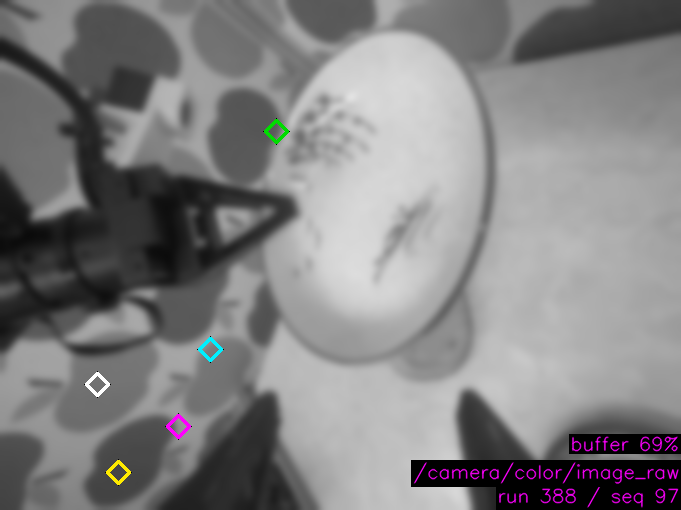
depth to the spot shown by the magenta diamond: 0.70 m
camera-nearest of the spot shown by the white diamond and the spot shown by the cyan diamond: the spot shown by the white diamond
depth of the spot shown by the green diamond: 0.65 m
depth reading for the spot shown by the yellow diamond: 0.65 m
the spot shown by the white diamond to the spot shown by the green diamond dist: 0.58 m
